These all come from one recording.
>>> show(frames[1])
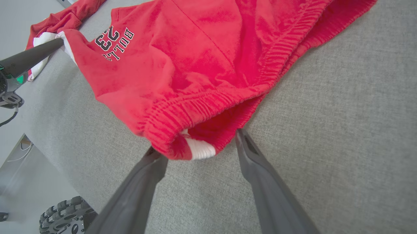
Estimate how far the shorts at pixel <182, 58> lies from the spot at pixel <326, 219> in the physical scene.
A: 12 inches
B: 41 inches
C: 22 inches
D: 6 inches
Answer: D
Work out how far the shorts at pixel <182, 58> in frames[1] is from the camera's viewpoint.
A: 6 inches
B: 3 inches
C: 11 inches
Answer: A
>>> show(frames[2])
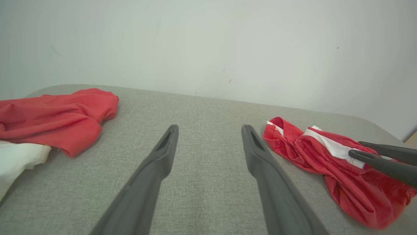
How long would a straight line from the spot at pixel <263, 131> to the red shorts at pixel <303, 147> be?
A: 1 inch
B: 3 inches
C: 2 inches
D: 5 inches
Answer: B
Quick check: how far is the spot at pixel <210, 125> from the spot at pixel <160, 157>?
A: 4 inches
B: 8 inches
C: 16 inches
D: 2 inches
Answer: B
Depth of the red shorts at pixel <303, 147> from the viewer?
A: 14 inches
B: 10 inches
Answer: B
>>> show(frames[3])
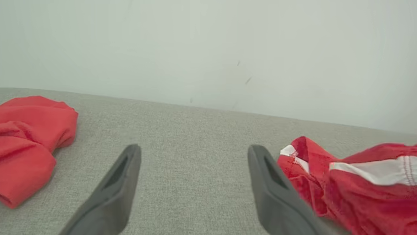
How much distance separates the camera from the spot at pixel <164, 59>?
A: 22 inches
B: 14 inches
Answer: A
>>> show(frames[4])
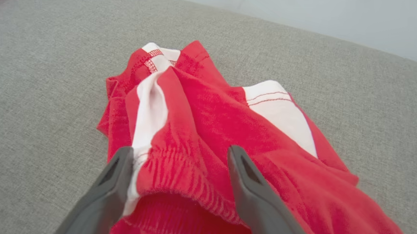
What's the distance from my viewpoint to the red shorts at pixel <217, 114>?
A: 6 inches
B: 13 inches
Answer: A
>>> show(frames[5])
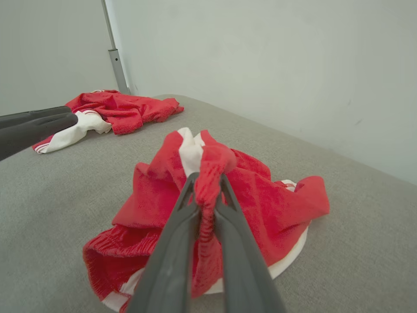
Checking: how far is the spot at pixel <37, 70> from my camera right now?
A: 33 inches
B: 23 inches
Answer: A
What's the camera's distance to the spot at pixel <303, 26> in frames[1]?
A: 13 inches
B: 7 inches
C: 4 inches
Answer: C
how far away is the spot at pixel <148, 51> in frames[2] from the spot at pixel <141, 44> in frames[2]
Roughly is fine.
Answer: 1 inch
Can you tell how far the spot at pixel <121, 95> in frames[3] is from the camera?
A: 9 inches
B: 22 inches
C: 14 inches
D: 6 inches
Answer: B
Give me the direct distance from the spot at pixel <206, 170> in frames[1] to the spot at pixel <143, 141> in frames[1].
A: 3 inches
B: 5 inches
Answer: A
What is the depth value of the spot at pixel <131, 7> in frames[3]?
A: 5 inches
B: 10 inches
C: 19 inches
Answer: C
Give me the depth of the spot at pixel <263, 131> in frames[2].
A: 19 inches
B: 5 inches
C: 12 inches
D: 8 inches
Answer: C
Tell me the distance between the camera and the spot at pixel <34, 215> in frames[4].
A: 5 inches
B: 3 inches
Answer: A
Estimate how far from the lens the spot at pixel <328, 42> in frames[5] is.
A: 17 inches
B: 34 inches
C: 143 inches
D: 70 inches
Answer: A
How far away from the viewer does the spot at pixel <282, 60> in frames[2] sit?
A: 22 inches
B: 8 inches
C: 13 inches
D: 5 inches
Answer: A
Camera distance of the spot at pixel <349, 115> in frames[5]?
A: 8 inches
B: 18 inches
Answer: B
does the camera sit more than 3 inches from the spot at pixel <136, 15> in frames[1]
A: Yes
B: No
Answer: A
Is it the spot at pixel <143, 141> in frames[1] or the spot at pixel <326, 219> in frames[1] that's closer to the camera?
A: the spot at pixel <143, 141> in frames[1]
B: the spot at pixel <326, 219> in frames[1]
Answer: B
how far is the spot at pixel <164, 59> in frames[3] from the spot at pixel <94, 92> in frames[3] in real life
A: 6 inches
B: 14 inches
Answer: A
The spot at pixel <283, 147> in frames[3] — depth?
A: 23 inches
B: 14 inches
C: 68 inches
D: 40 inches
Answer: B
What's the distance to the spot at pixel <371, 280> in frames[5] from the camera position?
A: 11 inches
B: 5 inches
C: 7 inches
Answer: C
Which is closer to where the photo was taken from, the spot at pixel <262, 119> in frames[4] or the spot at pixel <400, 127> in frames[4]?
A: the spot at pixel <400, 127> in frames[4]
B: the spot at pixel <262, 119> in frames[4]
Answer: B
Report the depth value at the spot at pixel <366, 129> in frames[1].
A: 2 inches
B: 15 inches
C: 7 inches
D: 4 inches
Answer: D
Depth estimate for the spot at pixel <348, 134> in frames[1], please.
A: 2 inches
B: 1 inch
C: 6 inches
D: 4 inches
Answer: D
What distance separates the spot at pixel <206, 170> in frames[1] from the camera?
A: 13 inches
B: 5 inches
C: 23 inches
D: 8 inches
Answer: B
